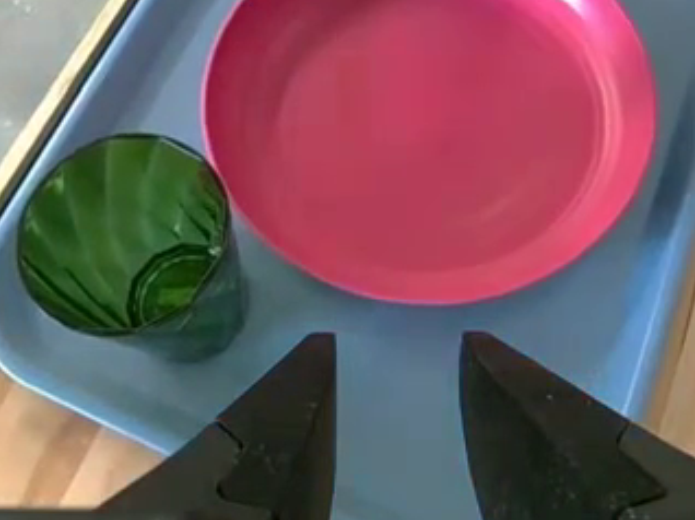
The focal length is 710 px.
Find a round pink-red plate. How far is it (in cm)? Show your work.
Location: (431, 97)
Endpoints: (204, 109), (654, 109)
Size in the image = 654 − 204 = 450 px
Actual size ≈ 24.7 cm
Distance from the camera = focal length × actual size / size in the image = 710 × 24.7 / 450 = 39.0 cm
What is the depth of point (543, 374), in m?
0.090
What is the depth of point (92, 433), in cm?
37.5
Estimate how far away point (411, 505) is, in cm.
34.9
